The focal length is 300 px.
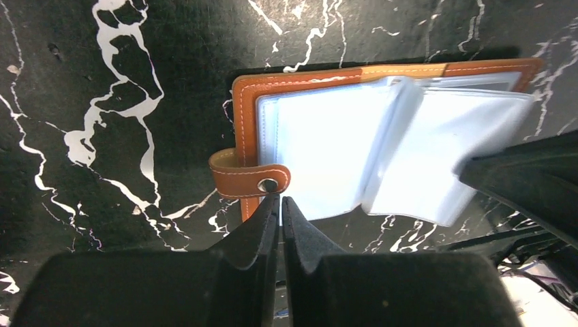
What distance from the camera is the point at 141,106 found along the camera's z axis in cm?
12.1

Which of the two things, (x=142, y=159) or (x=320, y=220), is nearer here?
(x=142, y=159)

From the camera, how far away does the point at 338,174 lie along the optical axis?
17.4 cm

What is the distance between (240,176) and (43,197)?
98 mm

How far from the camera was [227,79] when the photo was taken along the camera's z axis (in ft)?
0.402

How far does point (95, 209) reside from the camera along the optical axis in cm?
15.6

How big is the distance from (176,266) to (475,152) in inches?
6.80

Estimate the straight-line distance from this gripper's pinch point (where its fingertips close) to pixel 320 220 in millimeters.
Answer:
80

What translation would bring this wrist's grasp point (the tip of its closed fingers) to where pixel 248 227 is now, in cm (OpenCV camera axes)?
(-1.0, 0.3, -5.0)

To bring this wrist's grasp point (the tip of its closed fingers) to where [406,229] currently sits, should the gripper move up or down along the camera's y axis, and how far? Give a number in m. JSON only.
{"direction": "down", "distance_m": 0.041}

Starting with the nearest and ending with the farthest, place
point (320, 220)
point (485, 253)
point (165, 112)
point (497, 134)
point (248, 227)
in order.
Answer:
point (248, 227)
point (165, 112)
point (497, 134)
point (320, 220)
point (485, 253)

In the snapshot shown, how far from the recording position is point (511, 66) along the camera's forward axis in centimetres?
14.7

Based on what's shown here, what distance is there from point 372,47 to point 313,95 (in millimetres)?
33

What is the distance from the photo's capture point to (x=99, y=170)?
0.139 meters

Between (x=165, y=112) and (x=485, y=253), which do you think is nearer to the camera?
(x=165, y=112)

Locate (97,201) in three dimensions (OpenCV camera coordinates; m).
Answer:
(-0.097, 0.019, 0.153)

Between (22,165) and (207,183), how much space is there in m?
0.081

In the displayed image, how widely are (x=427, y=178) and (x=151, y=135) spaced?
0.496 feet

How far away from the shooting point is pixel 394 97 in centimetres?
14.4

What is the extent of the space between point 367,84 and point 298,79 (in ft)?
0.110

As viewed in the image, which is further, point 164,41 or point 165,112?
point 165,112

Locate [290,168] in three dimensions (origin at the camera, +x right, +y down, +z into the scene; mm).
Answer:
(4, 1, 160)

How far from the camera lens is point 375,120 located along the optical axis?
0.151 meters

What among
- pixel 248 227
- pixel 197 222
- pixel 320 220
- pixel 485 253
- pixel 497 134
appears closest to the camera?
pixel 248 227

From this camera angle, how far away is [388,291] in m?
0.031

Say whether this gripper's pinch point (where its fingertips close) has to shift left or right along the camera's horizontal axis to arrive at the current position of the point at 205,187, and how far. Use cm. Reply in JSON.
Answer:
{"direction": "left", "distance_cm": 4.1}

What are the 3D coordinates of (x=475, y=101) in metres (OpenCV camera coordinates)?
(0.089, -0.030, 0.136)
